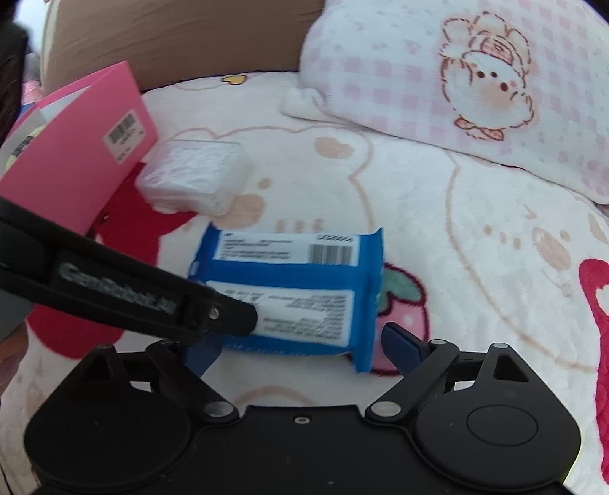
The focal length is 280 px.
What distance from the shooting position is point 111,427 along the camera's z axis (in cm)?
4.3

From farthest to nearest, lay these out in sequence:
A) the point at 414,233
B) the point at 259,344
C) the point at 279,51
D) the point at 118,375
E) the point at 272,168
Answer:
the point at 279,51
the point at 272,168
the point at 414,233
the point at 259,344
the point at 118,375

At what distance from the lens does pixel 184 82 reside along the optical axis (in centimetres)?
33.0

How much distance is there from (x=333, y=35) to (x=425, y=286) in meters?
0.231

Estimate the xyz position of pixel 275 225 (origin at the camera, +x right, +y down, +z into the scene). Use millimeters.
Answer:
(-18, -26, 195)

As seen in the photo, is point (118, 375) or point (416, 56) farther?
point (416, 56)

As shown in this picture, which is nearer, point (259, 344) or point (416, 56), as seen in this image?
point (259, 344)

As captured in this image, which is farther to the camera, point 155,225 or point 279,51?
point 279,51

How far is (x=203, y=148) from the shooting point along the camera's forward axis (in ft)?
0.699

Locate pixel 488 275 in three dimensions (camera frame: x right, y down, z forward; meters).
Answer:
(0.123, 0.008, 0.158)

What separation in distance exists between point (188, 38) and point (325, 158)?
0.281 m

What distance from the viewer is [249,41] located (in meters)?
0.275

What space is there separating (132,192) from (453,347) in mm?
279

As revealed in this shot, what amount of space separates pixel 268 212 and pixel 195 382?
0.152m

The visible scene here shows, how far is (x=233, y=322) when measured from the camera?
0.370 feet

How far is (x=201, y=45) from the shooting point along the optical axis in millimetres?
281

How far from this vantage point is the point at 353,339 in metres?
0.121

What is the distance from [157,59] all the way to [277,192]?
1.062ft

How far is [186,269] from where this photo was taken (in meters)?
0.187

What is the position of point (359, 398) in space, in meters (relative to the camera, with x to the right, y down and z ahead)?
(0.030, 0.070, 0.133)

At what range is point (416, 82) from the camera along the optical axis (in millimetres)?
193

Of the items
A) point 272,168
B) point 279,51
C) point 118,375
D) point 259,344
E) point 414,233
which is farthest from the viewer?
point 279,51

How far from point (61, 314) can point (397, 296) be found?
0.257 metres
